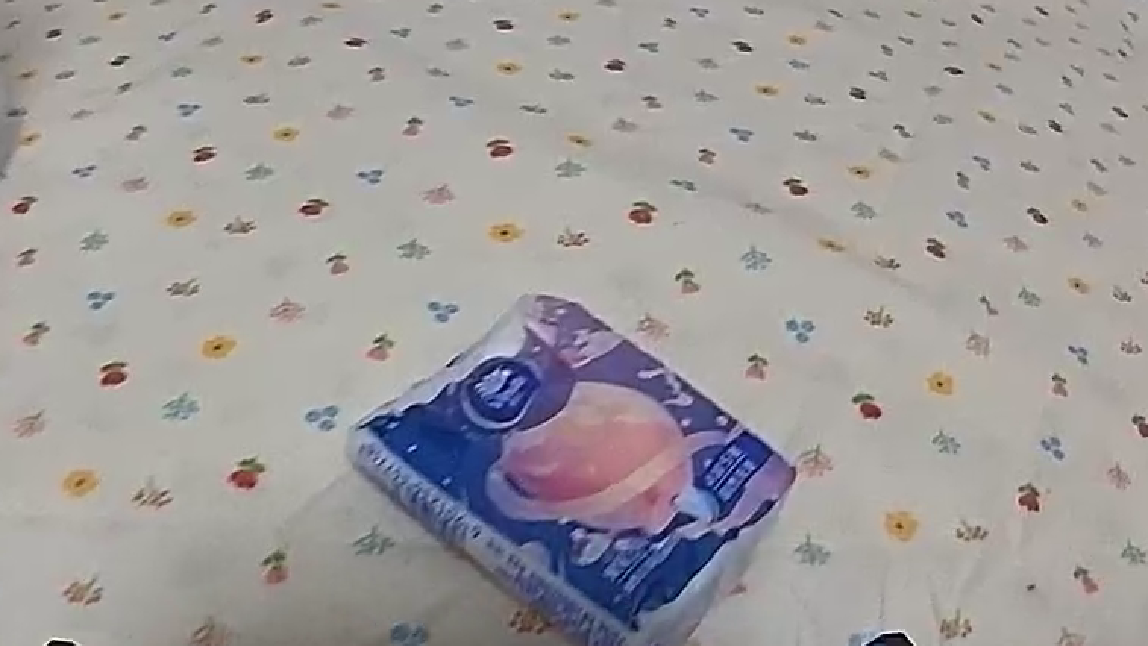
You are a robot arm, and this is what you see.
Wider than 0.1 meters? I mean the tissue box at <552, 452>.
no
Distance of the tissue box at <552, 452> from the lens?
177 millimeters
